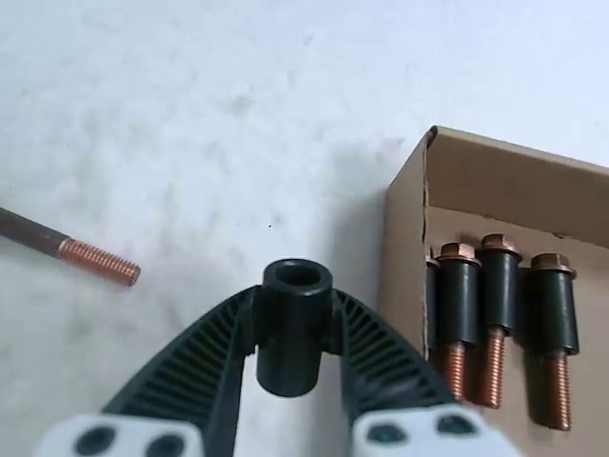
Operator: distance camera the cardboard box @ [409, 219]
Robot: Roughly 0.177 metres.
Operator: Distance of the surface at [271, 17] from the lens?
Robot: Roughly 0.255 metres.
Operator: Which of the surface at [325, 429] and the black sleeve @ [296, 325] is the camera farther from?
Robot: The surface at [325, 429].
